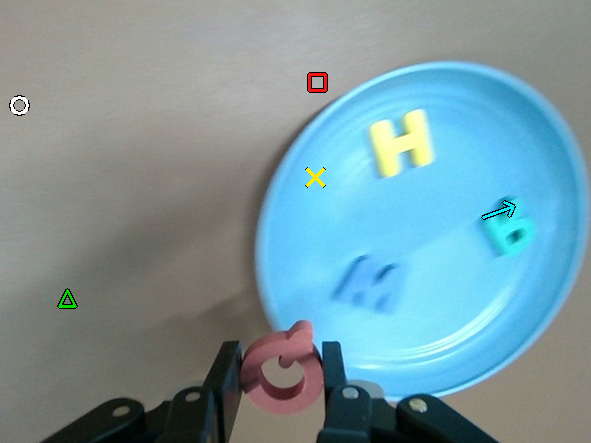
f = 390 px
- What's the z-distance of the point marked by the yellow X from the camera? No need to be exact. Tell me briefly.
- The camera is 21 centimeters from the point marked by the yellow X.
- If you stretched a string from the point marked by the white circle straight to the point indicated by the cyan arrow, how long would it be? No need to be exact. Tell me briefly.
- Just about 28 centimeters.
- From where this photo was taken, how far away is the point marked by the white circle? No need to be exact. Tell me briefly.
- The depth is 19 centimeters.
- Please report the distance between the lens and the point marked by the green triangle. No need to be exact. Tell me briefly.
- 22 centimeters from the camera.
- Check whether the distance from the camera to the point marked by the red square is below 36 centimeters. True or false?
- True
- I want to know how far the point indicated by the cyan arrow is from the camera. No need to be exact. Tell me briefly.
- Roughly 23 centimeters from the viewpoint.
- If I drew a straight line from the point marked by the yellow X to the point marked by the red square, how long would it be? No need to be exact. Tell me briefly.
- Somewhere around 5 centimeters.
